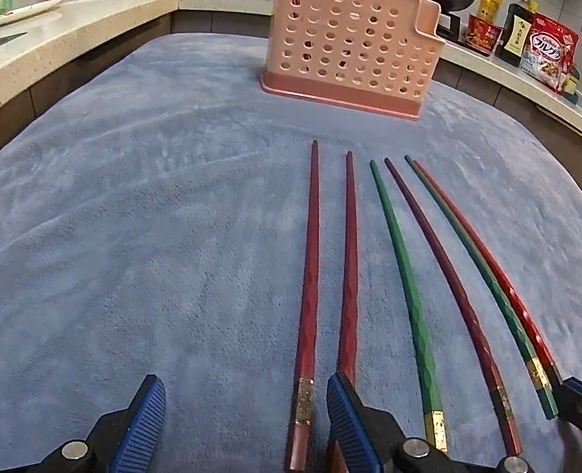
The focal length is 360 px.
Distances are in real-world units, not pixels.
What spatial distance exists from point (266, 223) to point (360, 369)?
0.098 metres

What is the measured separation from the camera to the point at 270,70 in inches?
13.64

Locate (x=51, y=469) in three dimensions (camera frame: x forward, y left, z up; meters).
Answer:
(0.053, 0.052, -0.050)

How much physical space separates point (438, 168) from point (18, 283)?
33.4cm

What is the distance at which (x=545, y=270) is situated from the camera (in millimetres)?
245

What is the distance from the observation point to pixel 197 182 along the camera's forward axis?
0.221 metres

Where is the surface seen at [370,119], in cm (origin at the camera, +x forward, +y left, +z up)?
(35.5, -8.5, 12.3)

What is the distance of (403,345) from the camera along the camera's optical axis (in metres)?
0.167

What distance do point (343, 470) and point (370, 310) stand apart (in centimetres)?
8.3

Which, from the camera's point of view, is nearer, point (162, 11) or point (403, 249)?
point (403, 249)

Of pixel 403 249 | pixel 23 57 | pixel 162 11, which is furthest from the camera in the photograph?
pixel 162 11

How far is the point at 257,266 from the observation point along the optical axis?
18.3 centimetres

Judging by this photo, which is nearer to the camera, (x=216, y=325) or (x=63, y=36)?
(x=216, y=325)

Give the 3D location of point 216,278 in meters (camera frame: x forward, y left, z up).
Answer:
(0.172, 0.036, -0.020)

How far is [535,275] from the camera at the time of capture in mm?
236

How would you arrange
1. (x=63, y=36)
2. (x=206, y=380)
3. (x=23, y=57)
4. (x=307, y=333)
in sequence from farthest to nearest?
(x=63, y=36) > (x=23, y=57) > (x=307, y=333) > (x=206, y=380)

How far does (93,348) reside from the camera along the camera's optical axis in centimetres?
13.1

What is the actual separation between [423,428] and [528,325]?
0.116 m

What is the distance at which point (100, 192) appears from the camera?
0.657ft

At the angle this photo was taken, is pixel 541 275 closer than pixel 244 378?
No

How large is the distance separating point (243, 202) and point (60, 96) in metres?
0.343

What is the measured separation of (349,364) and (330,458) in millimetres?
44

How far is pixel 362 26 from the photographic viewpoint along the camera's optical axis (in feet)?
0.999
